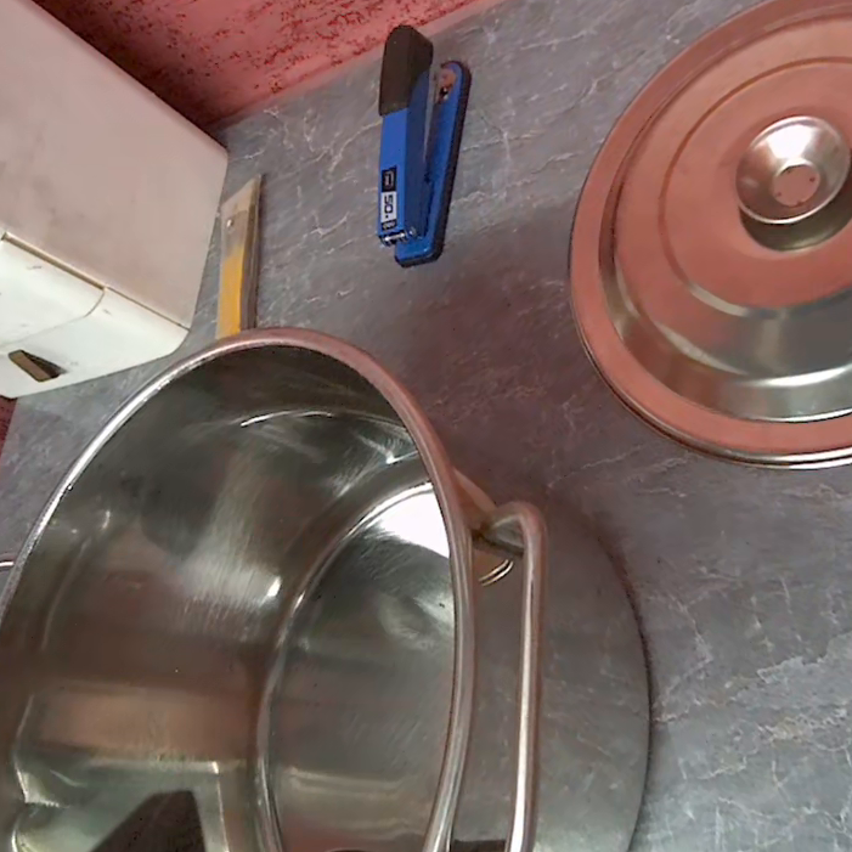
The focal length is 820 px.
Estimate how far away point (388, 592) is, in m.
0.473
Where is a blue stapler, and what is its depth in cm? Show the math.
Location: (427, 94)
Endpoints: (401, 265), (429, 42)
Apparent size = sqrt((429 - 401)^2 + (265 - 42)^2) = 225 px
Physical size: about 14.9 cm
Depth = focal length * physical size / apparent size = 820 * 14.9 / 225 = 54.3 cm
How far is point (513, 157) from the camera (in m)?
0.553
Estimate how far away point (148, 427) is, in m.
0.386
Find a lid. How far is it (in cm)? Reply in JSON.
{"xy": [847, 190], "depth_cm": 39.0}
